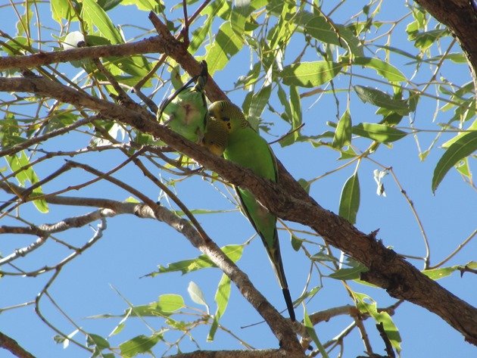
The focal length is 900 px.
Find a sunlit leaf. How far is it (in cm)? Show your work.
Location: (199, 262)
Endpoints: (146, 275), (242, 250)
Apparent size = √((242 − 146)² + (275 − 250)²) = 99 px
Actual size ≈ 8.0 cm
Distance from the camera = focal length × actual size ÷ apparent size = 900 × 8.0 ÷ 99 = 72.7 cm
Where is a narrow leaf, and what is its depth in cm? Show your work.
Location: (220, 304)
Endpoints: (210, 340), (226, 275)
Apparent size = √((226 − 210)² + (340 − 275)²) = 67 px
Actual size ≈ 5.2 cm
Distance from the camera = focal length × actual size ÷ apparent size = 900 × 5.2 ÷ 67 = 69.9 cm
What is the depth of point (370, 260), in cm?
59.3
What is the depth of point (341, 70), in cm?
66.4
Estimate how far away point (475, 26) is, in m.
0.58
